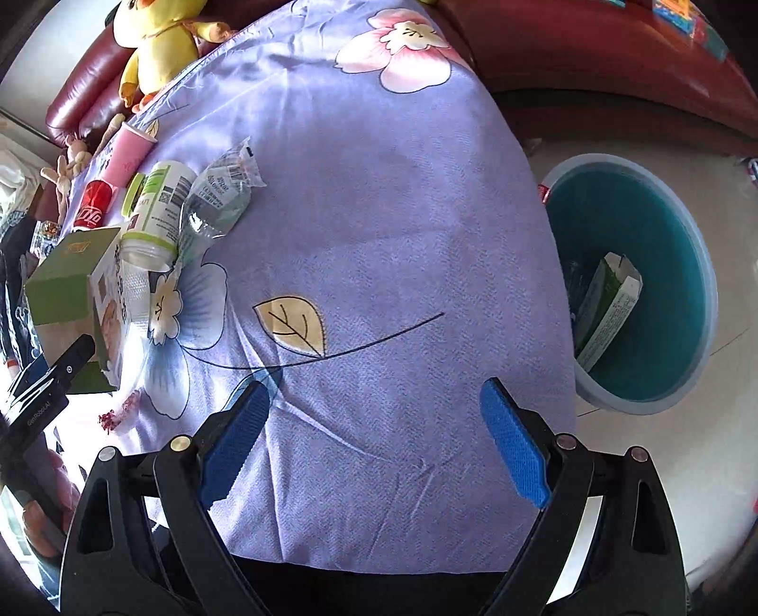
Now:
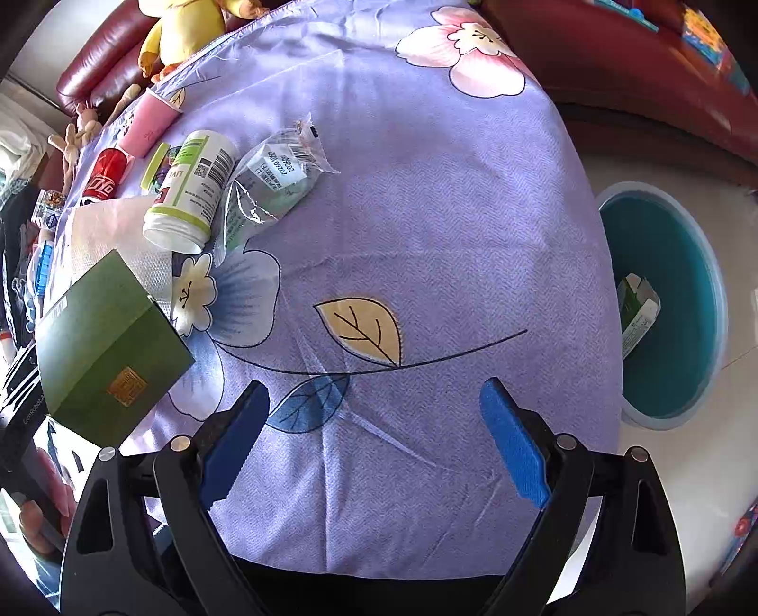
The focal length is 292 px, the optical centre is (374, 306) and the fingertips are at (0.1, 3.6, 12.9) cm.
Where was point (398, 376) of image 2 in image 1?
[323, 366]
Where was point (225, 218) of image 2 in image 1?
[179, 237]
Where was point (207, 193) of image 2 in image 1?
[171, 216]
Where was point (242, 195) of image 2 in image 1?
[192, 216]
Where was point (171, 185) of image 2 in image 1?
[140, 212]
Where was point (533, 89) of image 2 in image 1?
[460, 75]
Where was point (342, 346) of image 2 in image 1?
[276, 341]
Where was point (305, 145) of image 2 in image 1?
[242, 165]
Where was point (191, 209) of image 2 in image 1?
[157, 232]
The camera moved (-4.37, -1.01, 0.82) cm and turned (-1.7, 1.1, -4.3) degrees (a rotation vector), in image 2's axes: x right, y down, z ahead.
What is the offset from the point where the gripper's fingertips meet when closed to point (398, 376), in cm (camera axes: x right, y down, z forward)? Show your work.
In image 1: (323, 366)
Lens distortion: small
Without the rotation = (323, 366) rotated by (1.7, -1.1, 4.3) degrees = (313, 353)
Parallax in x = 313 - 398 = -85 px
Pixels from centre = 313 - 374 = -61 px
Depth = (focal length * move right - pixels from centre * move ahead) / parallax = (292 * (-4.37) - (-61) * 0.82) / (-85) = (-1276.04 - (-50.02)) / (-85) = -1226.02 / (-85) = 14.4 cm
Right of the camera = (x - centre x) * depth / focal length = (398 - 374) * 14.4 / 292 = 1.2 cm
Down from the camera = (y - centre y) * depth / focal length = (376 - 306) * 14.4 / 292 = 3.5 cm
From the fingertips = (right, down, depth) - fingertips = (1.2, 3.5, 14.4) - (0.1, 3.6, 12.9) = (1.1, -0.1, 1.5) cm
If I closed now, would that point be between the fingertips? no
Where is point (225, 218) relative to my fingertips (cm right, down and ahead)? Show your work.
In image 1: (179, 237)
Lens distortion: too large to triangulate
Depth: about 15.3 cm
Right of the camera: about -8.9 cm
Down from the camera: about -5.3 cm
From the fingertips = (right, down, depth) - fingertips = (-8.9, -5.3, 15.3) - (0.1, 3.6, 12.9) = (-9.0, -8.9, 2.4) cm
If I closed now, would that point be between the fingertips? no
